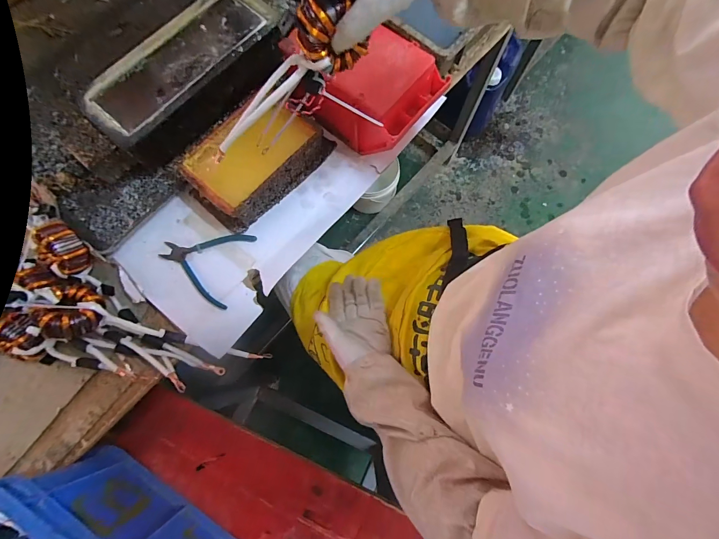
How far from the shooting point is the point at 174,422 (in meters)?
0.557

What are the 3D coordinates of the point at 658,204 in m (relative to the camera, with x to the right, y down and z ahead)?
(0.183, -0.040, 0.207)

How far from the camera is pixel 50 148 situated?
60.7cm

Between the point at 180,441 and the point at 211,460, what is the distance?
61 mm

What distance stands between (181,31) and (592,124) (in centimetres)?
167.8

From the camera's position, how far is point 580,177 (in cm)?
147.7

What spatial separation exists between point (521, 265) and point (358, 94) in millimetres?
360

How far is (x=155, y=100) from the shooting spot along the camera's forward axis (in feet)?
1.759

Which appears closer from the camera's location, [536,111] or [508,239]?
[508,239]

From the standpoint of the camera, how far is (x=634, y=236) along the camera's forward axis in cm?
20.7

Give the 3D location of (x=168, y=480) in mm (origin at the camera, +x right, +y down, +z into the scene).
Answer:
(-302, 333, 533)

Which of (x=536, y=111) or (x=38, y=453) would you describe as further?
(x=536, y=111)

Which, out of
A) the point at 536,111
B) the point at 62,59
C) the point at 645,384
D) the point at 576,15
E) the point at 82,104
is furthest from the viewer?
the point at 536,111

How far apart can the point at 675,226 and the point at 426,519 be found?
343 mm

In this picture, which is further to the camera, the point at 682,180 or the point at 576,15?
the point at 576,15

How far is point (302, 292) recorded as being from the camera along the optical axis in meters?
0.613

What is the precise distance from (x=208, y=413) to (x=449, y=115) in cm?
123.4

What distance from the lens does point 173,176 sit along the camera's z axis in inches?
23.20

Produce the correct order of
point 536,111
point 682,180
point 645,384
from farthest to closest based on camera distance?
1. point 536,111
2. point 682,180
3. point 645,384

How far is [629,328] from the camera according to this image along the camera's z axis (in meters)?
0.185

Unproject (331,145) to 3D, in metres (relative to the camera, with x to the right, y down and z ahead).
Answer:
(-0.050, -0.216, 0.591)

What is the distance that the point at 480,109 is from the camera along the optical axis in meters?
1.531

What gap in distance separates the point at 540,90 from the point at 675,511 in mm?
1877
